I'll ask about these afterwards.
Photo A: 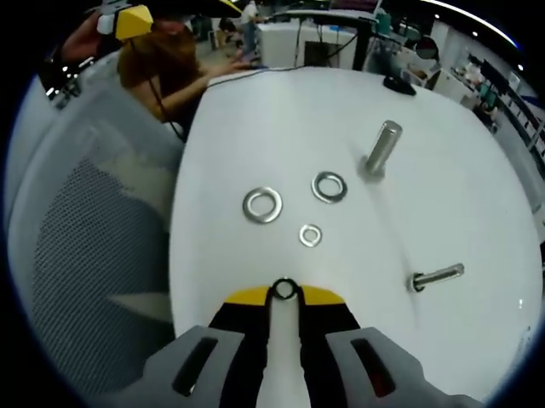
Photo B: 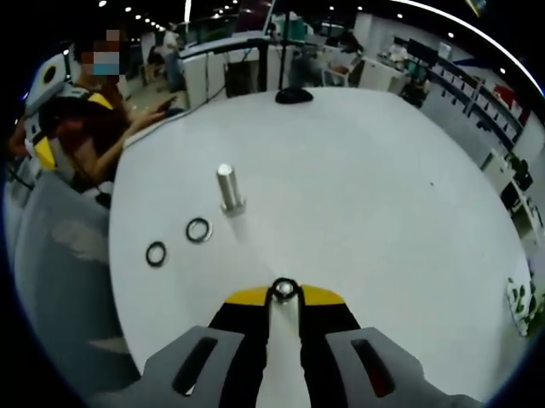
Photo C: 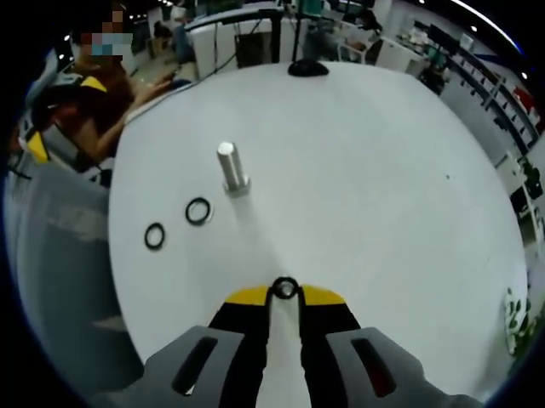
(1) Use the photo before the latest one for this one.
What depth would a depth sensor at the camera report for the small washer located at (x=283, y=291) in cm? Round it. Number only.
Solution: 13
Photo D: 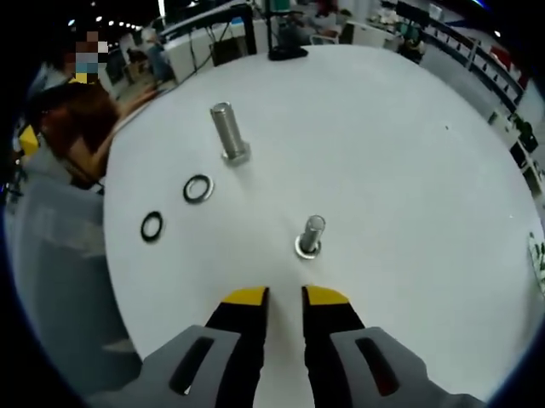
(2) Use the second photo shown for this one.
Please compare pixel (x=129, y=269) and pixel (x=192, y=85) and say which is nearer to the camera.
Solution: pixel (x=129, y=269)
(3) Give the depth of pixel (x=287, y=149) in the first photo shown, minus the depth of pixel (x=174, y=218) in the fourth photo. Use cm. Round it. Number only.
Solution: 4
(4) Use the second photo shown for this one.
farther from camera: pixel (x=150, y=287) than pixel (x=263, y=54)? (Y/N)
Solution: N
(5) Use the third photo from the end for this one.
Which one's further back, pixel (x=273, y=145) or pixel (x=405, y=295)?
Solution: pixel (x=273, y=145)
